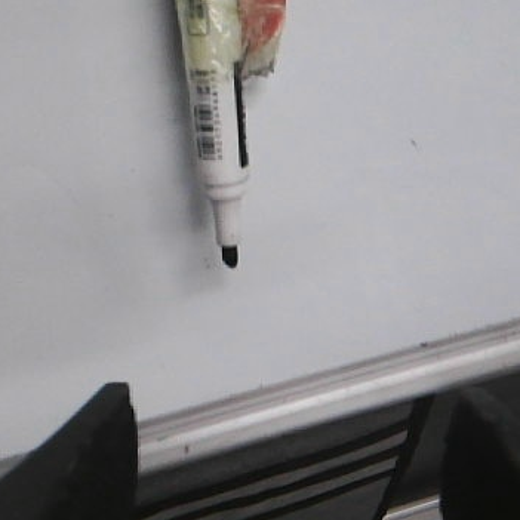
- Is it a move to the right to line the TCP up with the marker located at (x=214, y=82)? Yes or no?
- no
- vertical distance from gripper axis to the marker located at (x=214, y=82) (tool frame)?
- 0.041 m up
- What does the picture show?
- An uncapped marker with tape around its upper part is seen against a white board with a pale metallic edge, with dark gripper fingers at the bottom corners.
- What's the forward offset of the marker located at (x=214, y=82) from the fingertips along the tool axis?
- 0.093 m
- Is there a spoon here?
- No, there's no spoon.
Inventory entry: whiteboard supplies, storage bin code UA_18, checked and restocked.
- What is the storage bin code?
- The storage bin code is UA_18.
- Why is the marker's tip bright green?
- It isn't green; the tip is black.
